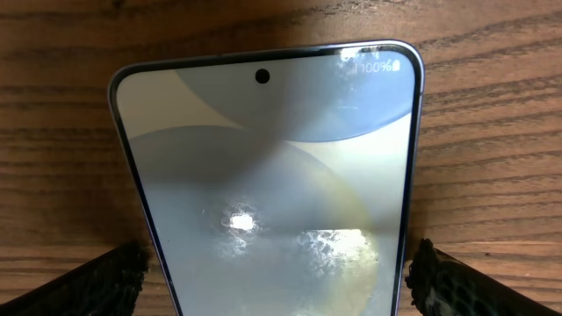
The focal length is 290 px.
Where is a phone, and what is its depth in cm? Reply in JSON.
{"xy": [273, 175], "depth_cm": 7.7}
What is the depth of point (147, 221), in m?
0.08
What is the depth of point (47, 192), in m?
0.09
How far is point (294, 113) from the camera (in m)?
0.07
